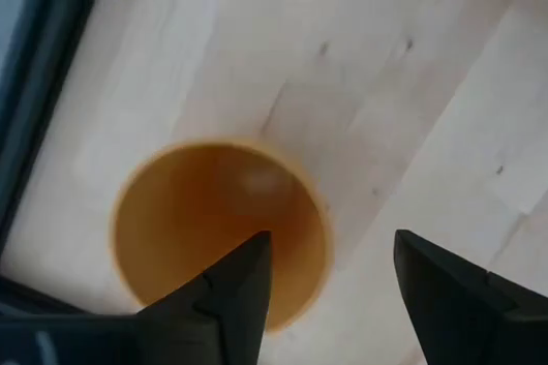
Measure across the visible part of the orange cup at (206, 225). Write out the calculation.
True size: about 7.6 cm
Edges: (116, 207), (332, 250)
Size in pixels = sqrt((332 - 116)^2 + (250 - 207)^2) = 220 px
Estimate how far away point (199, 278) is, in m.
0.072
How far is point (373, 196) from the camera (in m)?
0.221
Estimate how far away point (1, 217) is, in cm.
20.7
